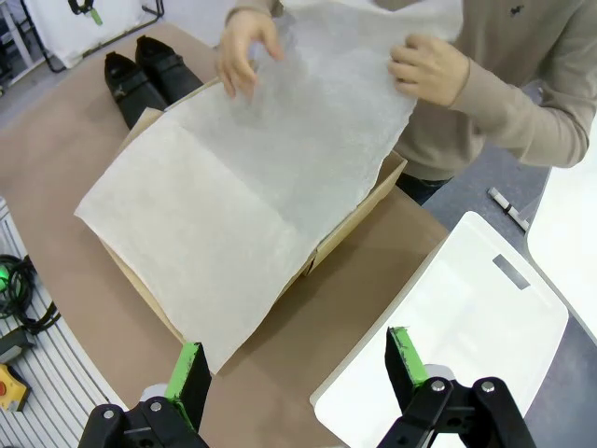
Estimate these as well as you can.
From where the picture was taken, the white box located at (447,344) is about 19.5 in away.
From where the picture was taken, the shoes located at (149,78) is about 23.4 in away.
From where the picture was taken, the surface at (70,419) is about 19.3 in away.
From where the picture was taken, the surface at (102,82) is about 26.1 in away.
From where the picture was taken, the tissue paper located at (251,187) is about 17.7 in away.
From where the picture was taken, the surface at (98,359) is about 17.2 in away.
